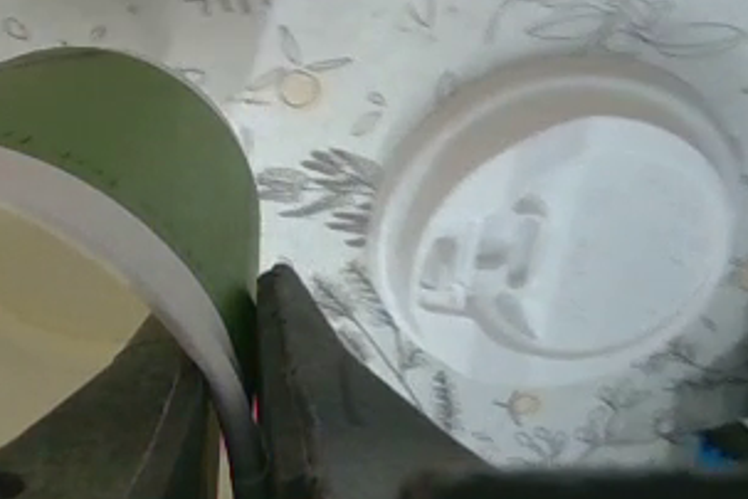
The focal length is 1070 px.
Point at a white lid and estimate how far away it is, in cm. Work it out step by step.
Pixel: (551, 203)
Edge pixels: (374, 221), (731, 221)
Span in pixels = 731 - 374 = 357 px
Physical span ~ 8.5 cm
Depth = focal length * physical span / span in pixels = 1070 * 8.5 / 357 = 25.5 cm
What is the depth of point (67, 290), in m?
0.181
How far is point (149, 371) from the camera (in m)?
0.102
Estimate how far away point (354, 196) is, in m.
0.263
